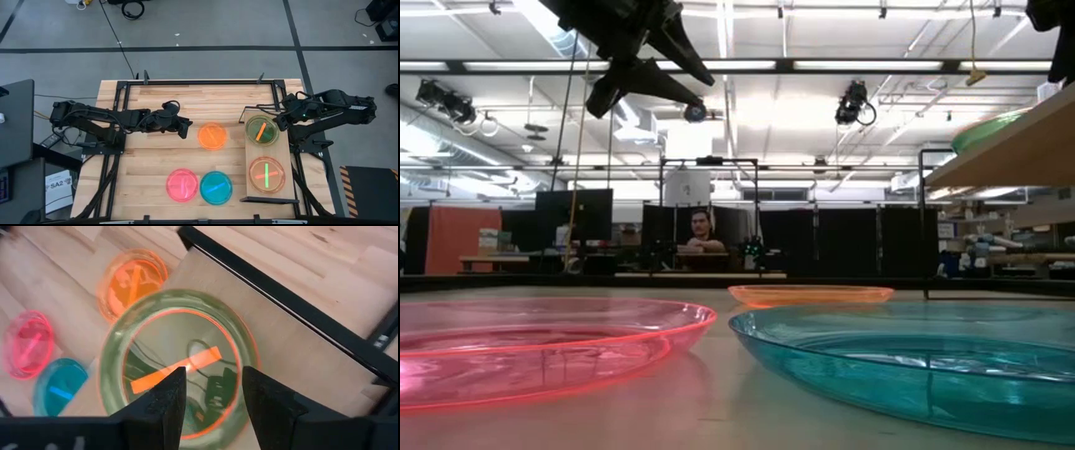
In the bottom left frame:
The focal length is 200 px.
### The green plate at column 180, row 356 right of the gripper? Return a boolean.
false

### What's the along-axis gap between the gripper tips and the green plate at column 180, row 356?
Around 8.1 centimeters forward.

